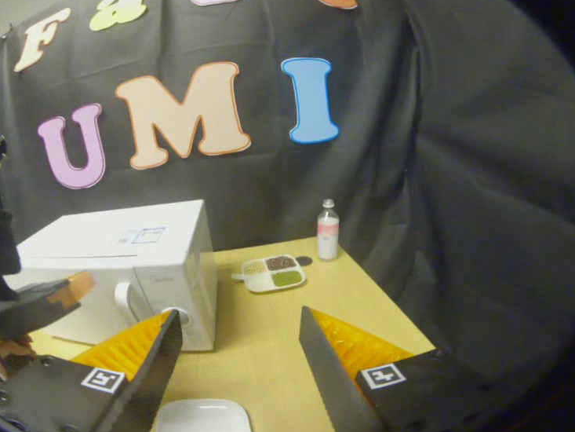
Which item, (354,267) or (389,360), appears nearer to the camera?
(389,360)

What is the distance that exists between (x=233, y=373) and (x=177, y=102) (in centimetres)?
75.6

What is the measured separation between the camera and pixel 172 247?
0.342 m

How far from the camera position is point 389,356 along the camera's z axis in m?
0.091

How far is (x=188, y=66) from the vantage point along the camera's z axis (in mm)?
552

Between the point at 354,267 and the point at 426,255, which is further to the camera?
the point at 426,255

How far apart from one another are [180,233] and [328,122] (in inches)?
22.72

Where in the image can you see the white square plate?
[205, 427]

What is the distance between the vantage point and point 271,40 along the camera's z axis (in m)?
0.571

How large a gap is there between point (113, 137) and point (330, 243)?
0.739 metres

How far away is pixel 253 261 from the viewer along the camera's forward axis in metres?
0.720

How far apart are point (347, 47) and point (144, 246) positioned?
0.853 m

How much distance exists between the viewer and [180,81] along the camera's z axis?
22.19 inches

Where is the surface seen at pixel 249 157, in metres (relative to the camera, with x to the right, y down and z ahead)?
(-0.109, -0.195, 0.708)

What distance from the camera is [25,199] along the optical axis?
1.847ft

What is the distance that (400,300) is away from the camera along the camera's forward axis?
1004 millimetres

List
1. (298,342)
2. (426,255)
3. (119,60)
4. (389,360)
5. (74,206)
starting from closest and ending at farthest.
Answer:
(389,360), (298,342), (119,60), (74,206), (426,255)

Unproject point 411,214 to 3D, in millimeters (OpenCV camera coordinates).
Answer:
(485, -4, 884)
